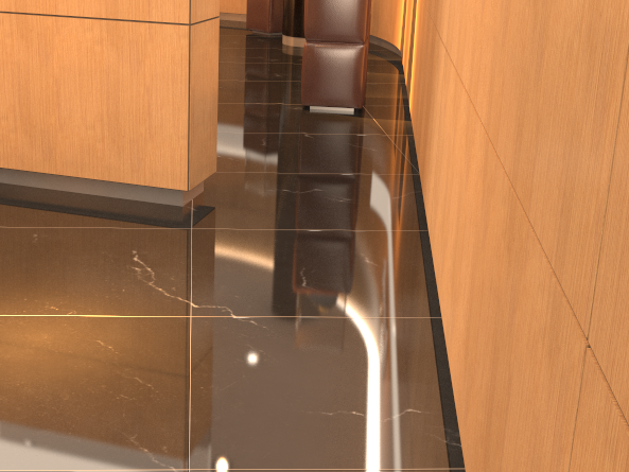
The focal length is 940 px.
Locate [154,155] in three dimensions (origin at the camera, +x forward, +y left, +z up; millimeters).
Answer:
(4664, 804, 404)

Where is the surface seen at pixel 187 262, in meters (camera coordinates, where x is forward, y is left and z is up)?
(4.04, 0.55, -0.11)

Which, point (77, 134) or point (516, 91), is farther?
point (77, 134)

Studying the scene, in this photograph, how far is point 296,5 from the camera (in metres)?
10.2

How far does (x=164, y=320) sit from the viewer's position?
348 centimetres

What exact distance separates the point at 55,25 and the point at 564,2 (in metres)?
3.53

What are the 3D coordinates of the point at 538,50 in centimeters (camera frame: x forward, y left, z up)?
(178, -42, 35)

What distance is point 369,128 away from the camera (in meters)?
6.65

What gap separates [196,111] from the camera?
463 centimetres

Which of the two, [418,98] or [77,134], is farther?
[418,98]

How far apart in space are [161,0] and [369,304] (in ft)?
5.94

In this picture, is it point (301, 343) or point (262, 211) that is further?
point (262, 211)

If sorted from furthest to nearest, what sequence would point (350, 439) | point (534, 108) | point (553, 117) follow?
point (350, 439), point (534, 108), point (553, 117)

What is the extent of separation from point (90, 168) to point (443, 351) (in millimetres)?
2262

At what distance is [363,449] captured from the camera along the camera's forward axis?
9.02 ft

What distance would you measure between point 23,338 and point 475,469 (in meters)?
1.71

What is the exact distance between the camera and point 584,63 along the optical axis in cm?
140

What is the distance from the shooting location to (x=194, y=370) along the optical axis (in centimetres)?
313

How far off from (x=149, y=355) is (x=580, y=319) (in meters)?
2.11

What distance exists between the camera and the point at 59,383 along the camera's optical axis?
2.99 meters

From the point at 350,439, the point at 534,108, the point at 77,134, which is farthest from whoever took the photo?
the point at 77,134

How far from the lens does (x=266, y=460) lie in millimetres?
2658

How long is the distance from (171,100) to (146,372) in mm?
1838
